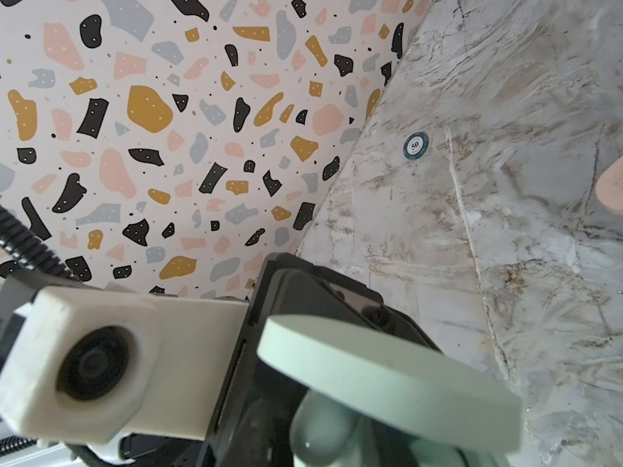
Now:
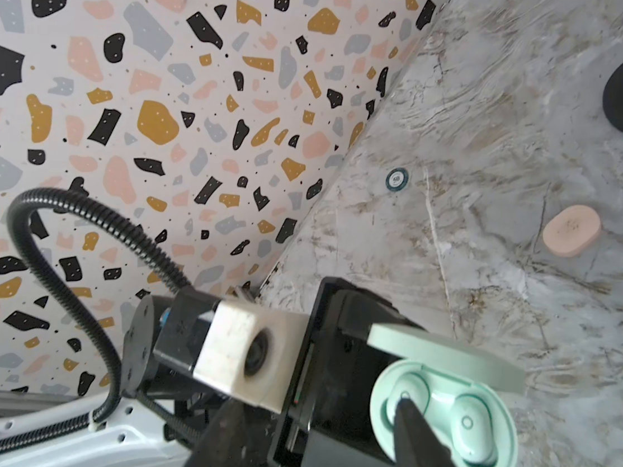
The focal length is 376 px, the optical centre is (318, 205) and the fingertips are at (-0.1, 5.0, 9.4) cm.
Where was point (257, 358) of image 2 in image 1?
[105, 370]
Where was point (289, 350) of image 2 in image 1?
[197, 354]
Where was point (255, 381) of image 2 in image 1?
[98, 407]
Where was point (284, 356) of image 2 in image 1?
[168, 365]
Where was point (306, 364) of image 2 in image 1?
[235, 373]
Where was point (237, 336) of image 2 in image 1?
[44, 341]
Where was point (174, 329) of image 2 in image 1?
out of view
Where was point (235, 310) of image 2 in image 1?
[52, 300]
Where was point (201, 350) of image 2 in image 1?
[4, 364]
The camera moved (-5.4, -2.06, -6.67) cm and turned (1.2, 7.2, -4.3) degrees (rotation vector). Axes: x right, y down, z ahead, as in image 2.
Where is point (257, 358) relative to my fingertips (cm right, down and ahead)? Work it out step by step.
In image 1: (105, 370)
Lens distortion: small
With the camera's turn undone = (105, 370) rotated by (-1.2, -7.2, 4.3) degrees = (21, 375)
Shift in x = 21 - 257 = -236 px
Pixels from centre = 21 - 318 = -297 px
Depth = (focal length * move right - pixels from centre * move ahead) / shift = (376 * (-5.4) - (-297) * (-6.67)) / (-236) = (-2030.4 - 1980.99) / (-236) = -4011.39 / (-236) = 17.0 cm
Right of the camera ≈ -2.7 cm
Down from the camera ≈ 6.5 cm
From the fingertips = (right, down, depth) - fingertips = (-2.7, 6.5, 17.0) - (-0.1, 5.0, 9.4) = (-2.6, 1.5, 7.6) cm
Between the fingers? no
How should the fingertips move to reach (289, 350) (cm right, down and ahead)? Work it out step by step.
In image 1: (197, 354)
Lens distortion: small
With the camera's turn undone = (197, 354) rotated by (-1.2, -7.2, 4.3) degrees = (129, 359)
Shift in x = 129 - 289 = -160 px
Pixels from centre = 129 - 318 = -189 px
Depth = (focal length * move right - pixels from centre * move ahead) / shift = (376 * (-5.4) - (-189) * (-6.67)) / (-160) = (-2030.4 - 1260.63) / (-160) = -3291.03 / (-160) = 20.6 cm
Right of the camera ≈ -1.6 cm
Down from the camera ≈ 7.5 cm
From the fingertips = (right, down, depth) - fingertips = (-1.6, 7.5, 20.6) - (-0.1, 5.0, 9.4) = (-1.5, 2.5, 11.2) cm
Between the fingers? no
